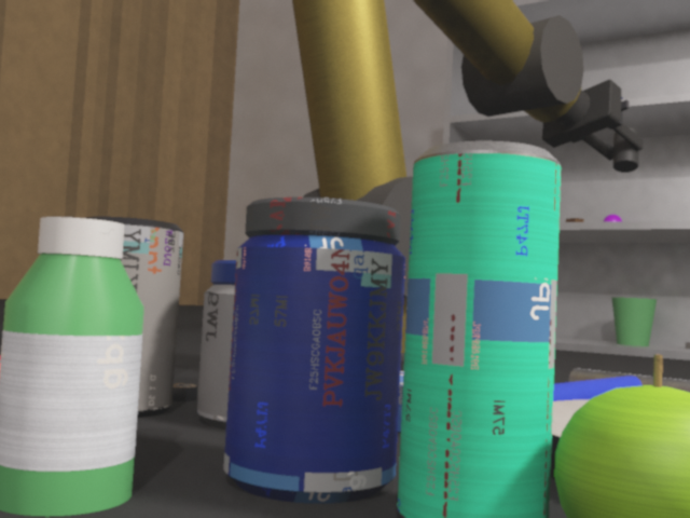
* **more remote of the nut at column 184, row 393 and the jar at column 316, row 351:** the nut
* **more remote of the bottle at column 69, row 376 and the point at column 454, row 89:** the point at column 454, row 89
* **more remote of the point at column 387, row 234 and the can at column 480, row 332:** the point at column 387, row 234
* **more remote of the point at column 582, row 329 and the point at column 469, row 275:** the point at column 582, row 329
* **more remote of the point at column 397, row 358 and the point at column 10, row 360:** the point at column 397, row 358
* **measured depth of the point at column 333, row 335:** 10.7 inches
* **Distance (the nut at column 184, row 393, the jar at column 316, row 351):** 10.6 inches
